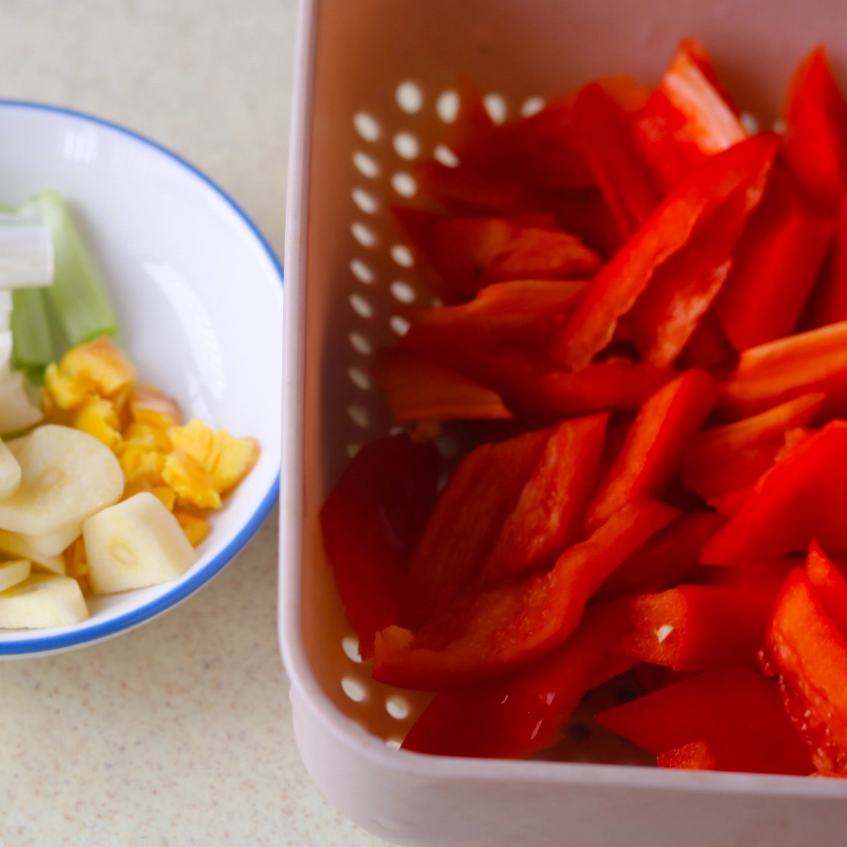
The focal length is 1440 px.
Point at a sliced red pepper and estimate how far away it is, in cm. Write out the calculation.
Position in the image: (513, 612)
Edge pixels: (388, 683), (675, 516)
Span in pixels = sqrt((675 - 388)**2 + (683 - 516)**2) = 332 px
Physical span ~ 5.5 cm
Depth = focal length * physical span / span in pixels = 1440 * 5.5 / 332 = 23.9 cm
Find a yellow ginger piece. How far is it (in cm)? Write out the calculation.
Position in the image: (217, 452)
Edge pixels: (173, 427), (249, 471)
Span in pixels = sqrt((249 - 173)**2 + (471 - 427)**2) = 88 px
Physical span ~ 1.8 cm
Depth = focal length * physical span / span in pixels = 1440 * 1.8 / 88 = 29.5 cm
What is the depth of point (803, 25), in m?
0.29
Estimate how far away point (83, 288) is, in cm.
32.2
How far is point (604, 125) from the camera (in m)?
0.28
